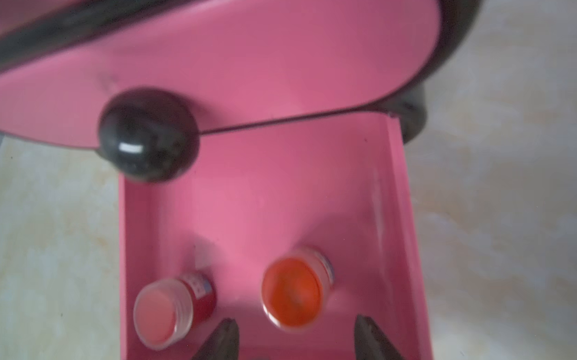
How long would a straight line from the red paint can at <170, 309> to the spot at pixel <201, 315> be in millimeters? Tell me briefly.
Approximately 19mm.

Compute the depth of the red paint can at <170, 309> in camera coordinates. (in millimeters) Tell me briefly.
Its depth is about 126mm.

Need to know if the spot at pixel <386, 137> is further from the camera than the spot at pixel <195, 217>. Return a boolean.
False

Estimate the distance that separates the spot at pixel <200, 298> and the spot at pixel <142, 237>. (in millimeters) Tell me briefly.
That's roughly 54mm.

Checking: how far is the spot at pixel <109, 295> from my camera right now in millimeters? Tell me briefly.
202mm or so.

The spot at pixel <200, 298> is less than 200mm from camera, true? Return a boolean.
True

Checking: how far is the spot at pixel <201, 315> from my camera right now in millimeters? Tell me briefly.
It's roughly 136mm from the lens.

